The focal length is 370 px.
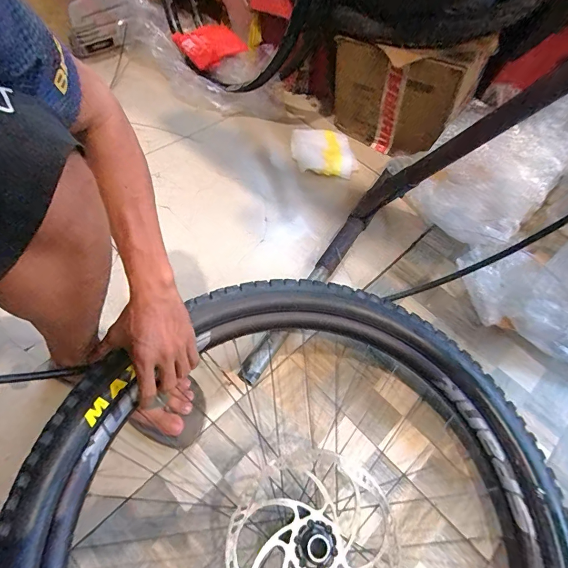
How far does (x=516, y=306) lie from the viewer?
64.1cm

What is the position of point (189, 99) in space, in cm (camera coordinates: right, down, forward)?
(-25.8, -50.3, 102.0)

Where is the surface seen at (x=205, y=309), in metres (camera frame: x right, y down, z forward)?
(-0.115, 0.037, 0.546)

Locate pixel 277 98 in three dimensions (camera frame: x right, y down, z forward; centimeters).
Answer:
(-1.9, -50.0, 100.5)

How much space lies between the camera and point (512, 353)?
67.7 centimetres

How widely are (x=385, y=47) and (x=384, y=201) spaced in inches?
12.05

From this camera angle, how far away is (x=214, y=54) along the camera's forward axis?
104.2 centimetres

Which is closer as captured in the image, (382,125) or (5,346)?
(5,346)

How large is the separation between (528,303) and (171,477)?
637 mm

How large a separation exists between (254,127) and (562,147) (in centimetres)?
70.7

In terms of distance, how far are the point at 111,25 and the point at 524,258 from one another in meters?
1.214

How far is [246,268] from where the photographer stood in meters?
0.764

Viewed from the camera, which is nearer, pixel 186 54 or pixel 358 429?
pixel 358 429

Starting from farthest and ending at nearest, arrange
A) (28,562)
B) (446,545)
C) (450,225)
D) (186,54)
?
(186,54) > (450,225) > (446,545) > (28,562)

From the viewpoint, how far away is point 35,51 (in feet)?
0.900

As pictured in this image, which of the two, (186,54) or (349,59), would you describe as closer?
(349,59)

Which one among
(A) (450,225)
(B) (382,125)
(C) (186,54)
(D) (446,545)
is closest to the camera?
(D) (446,545)

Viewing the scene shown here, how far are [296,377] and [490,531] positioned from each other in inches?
13.71

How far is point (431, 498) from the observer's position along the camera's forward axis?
54.5 centimetres

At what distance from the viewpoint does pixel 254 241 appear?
0.793 metres

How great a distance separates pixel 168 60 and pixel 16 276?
97.8 centimetres

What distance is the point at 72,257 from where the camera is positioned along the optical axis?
0.313 metres

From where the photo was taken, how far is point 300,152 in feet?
3.003
